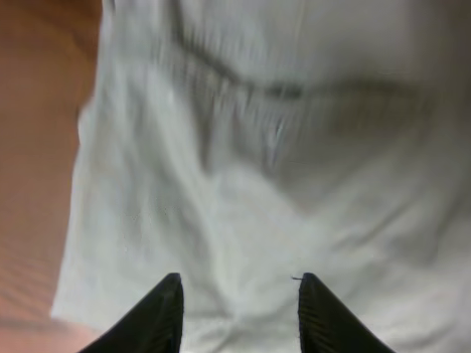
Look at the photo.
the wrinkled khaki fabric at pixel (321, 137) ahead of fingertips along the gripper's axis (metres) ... 0.11
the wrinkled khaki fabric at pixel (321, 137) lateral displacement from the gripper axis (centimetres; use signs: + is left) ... -5
